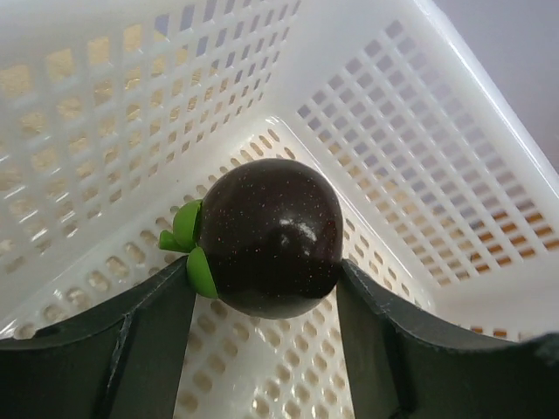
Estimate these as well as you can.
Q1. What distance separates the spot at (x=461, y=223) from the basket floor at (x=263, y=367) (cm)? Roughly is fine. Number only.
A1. 14

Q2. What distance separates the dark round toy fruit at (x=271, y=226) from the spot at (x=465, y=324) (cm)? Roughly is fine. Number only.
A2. 17

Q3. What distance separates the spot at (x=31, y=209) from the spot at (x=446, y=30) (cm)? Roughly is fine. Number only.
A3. 19

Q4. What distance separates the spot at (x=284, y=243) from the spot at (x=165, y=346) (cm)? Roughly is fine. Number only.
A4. 5

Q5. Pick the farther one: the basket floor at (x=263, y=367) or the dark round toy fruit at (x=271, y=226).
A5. basket floor

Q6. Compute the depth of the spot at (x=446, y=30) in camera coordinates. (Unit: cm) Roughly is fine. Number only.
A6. 16

